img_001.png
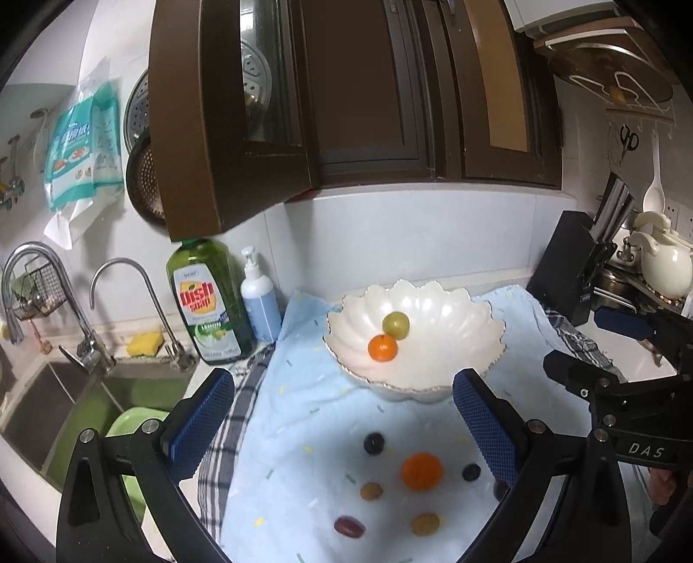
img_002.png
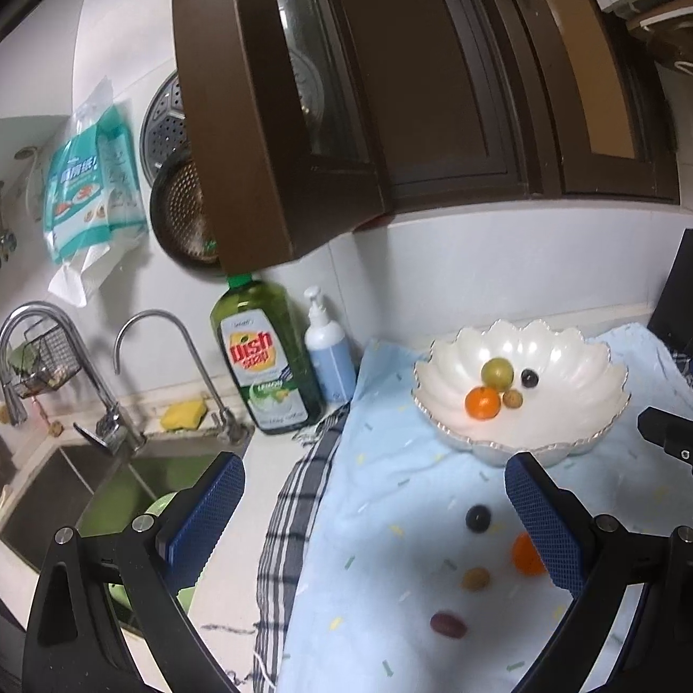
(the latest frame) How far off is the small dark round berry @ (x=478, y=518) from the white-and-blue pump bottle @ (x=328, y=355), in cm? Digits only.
29.1
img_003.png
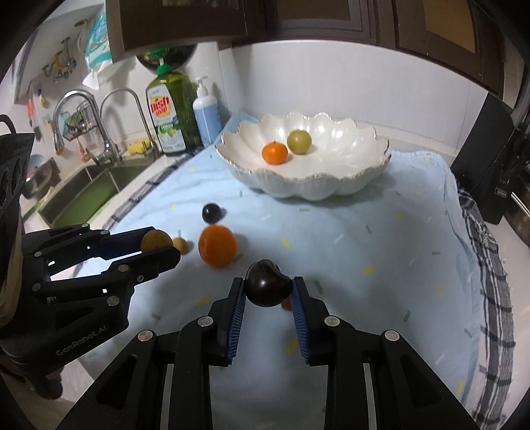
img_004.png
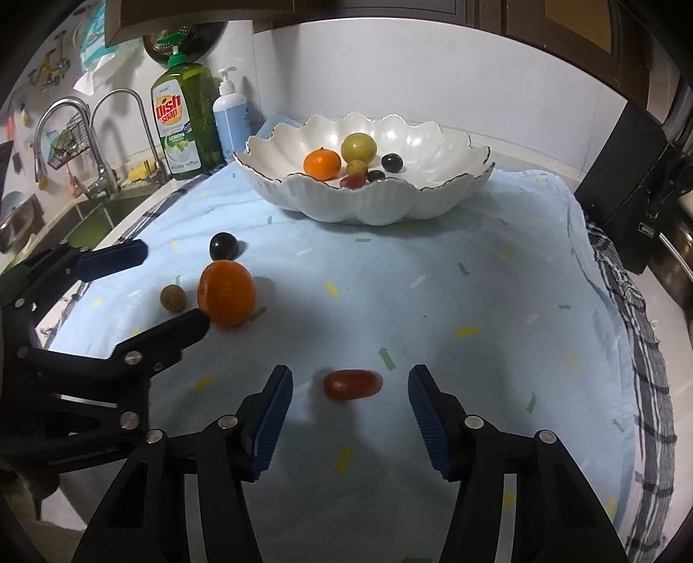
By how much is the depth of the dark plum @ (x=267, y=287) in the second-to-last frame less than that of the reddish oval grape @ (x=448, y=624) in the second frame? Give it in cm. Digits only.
8.3
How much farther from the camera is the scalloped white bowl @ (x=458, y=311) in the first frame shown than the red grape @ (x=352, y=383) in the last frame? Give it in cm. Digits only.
31.7
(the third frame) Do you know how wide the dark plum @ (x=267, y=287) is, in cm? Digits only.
2.8
